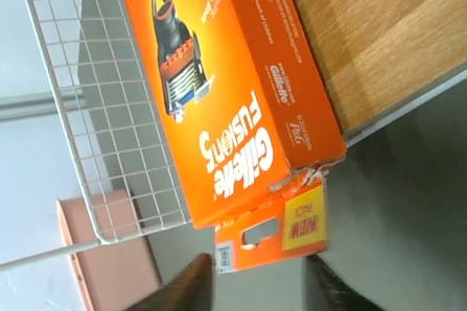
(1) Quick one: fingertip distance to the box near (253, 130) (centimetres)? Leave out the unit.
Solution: 4.7
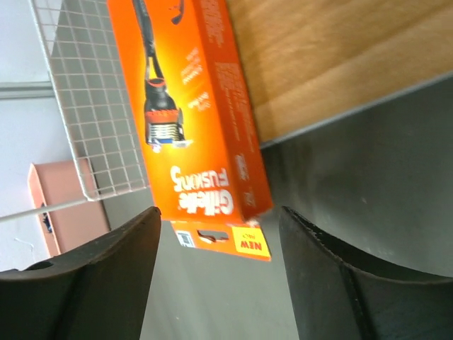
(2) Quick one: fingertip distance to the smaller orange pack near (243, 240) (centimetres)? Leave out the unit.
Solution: 2.7
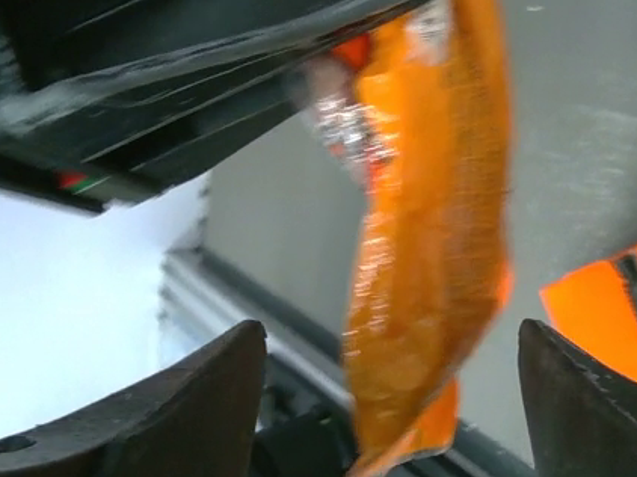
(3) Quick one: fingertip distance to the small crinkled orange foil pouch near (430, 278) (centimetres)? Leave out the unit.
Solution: 4.7
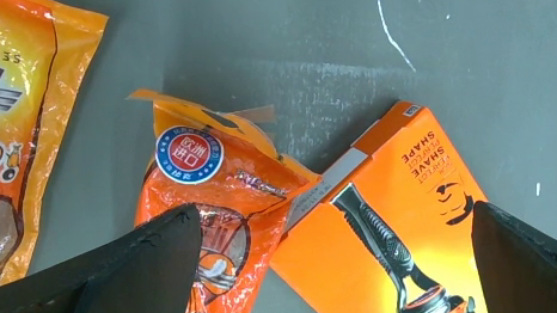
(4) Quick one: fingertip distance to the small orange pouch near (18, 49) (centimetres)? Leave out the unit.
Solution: 11.5
